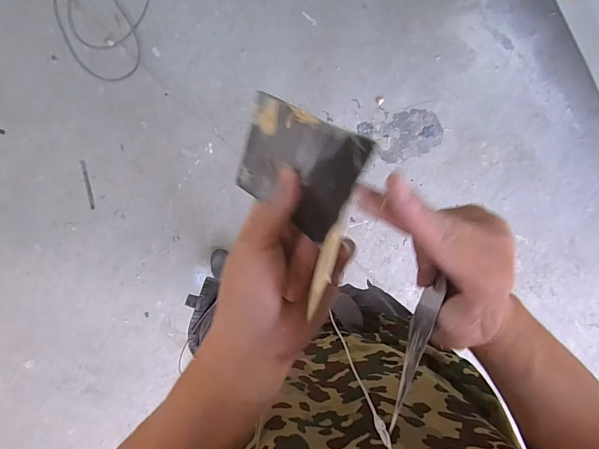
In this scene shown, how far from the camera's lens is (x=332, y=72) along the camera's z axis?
1335 mm

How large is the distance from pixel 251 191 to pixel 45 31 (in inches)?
59.95

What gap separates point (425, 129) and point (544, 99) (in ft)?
1.436

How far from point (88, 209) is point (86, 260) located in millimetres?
179

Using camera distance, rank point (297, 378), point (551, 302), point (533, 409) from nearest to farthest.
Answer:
point (533, 409)
point (297, 378)
point (551, 302)

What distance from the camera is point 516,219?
1.282 meters

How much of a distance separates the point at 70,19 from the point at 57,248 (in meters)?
0.827

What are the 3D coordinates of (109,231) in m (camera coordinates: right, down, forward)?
(-0.678, 0.023, 1.326)

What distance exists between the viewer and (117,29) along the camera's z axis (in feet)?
4.401

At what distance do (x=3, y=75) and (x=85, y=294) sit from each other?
83.9 centimetres

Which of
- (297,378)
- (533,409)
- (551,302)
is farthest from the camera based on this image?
(551,302)

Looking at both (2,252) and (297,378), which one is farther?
(2,252)

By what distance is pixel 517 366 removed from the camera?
0.266 metres

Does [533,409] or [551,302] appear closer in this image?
[533,409]

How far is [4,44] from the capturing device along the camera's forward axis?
1.336 m

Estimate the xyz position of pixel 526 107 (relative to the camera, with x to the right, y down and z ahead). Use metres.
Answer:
(0.807, -0.417, 1.326)

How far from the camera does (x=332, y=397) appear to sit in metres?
0.325

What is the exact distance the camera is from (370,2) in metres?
1.358

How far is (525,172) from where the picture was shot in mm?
1310

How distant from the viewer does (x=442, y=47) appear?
52.42 inches

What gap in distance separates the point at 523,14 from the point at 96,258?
175.6 cm

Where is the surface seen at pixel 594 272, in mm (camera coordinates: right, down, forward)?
(1033, 168, 1305)
